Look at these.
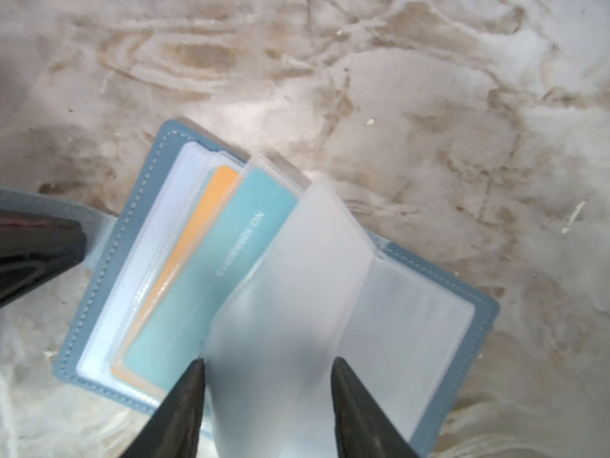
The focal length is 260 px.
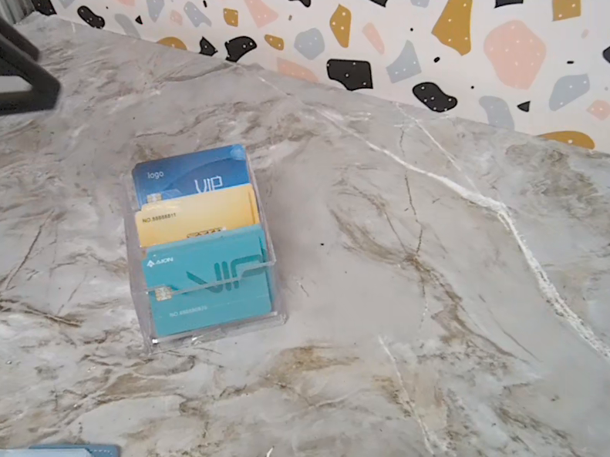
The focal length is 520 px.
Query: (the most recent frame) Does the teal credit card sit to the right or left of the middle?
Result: left
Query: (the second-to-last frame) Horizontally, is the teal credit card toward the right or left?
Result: left
